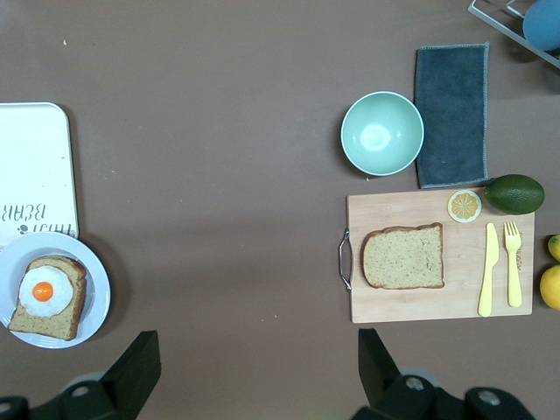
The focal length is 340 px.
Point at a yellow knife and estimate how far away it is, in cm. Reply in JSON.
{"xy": [493, 249], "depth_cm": 60.1}
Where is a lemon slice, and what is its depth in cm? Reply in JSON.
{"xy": [464, 205], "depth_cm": 59.1}
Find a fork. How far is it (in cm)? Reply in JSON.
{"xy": [512, 235], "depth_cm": 59.2}
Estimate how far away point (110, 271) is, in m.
0.632
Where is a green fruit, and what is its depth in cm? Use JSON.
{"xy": [516, 194], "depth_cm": 53.1}
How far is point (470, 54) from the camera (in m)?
0.573
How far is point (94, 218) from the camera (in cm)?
62.0
